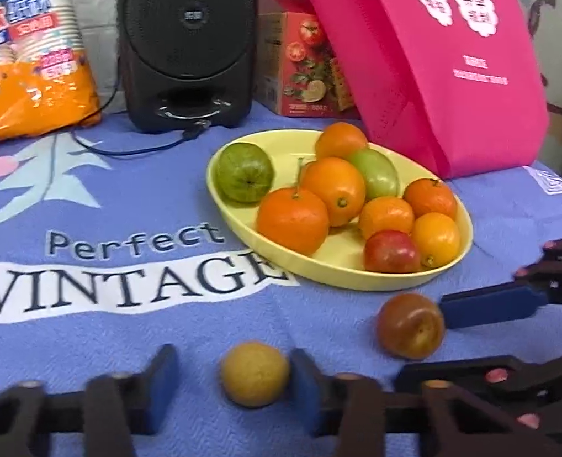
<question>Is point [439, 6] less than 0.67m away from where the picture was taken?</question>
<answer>Yes.</answer>
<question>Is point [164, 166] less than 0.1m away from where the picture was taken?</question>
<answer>No.</answer>
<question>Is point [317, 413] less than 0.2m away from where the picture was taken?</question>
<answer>Yes.</answer>
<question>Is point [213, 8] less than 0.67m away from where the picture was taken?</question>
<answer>Yes.</answer>
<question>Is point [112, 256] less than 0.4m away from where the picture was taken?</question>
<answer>Yes.</answer>
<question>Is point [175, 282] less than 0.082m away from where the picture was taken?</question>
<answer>No.</answer>
